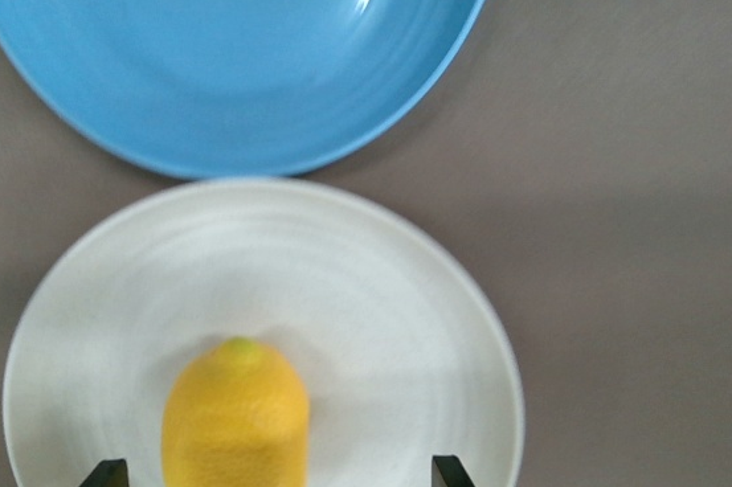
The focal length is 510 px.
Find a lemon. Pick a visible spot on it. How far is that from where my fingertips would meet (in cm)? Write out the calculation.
Where the fingertips would meet: at (280, 466), depth ≈ 16.4 cm
Lemon: at (237, 441), depth ≈ 19.1 cm
Ahead = object depth - fingertip depth = 19.1 - 16.4 = 2.7 cm
Right of the fingertips ≈ -1.8 cm
Down from the fingertips ≈ 0.0 cm
Total distance = sqrt(ahead^2 + right^2 + down^2) = sqrt(2.7^2 + (-1.8)^2 + 0.0^2) = 3.2 cm
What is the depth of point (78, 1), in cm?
19.9
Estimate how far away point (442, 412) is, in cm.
23.0
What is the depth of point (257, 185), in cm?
19.8
